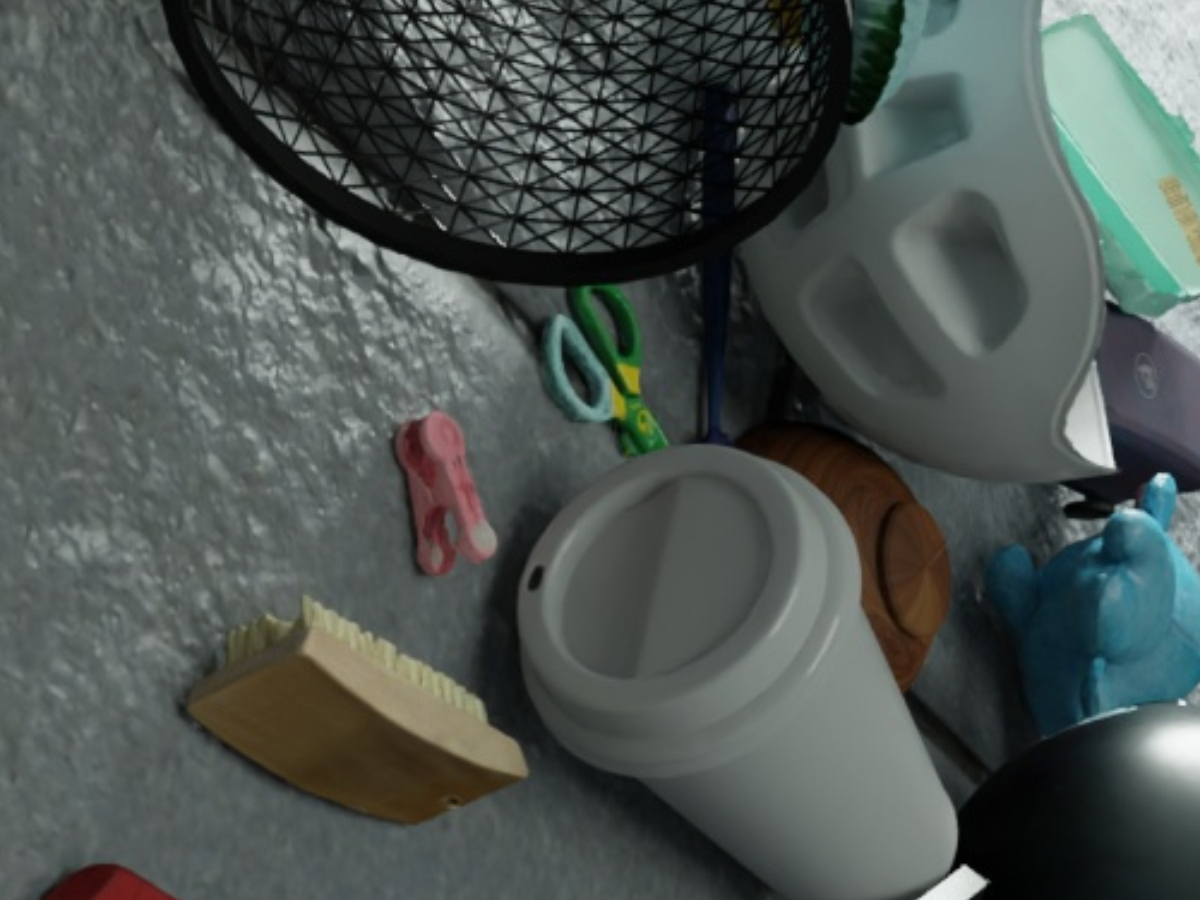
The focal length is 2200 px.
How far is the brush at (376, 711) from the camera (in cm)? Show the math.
Edge pixels: (229, 635), (499, 791)
True size across the line of sight ≈ 10.1 cm
Apparent size = √((499 − 229)² + (791 − 635)²) = 312 px
Distance = focal length × true size ÷ apparent size = 2200 × 10.1 ÷ 312 = 71.2 cm
